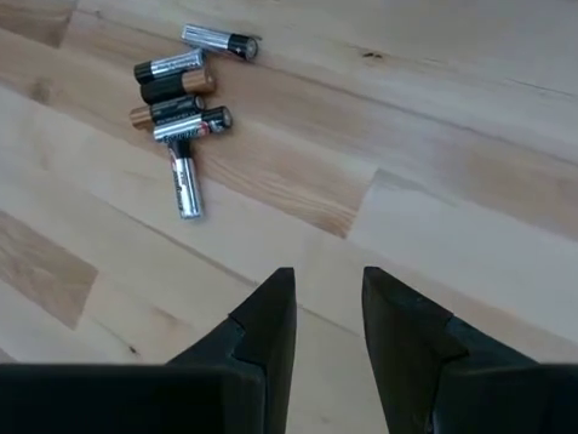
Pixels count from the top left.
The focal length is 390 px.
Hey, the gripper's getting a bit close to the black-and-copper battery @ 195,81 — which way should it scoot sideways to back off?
Right.
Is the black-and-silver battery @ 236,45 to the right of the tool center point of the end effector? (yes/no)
No.
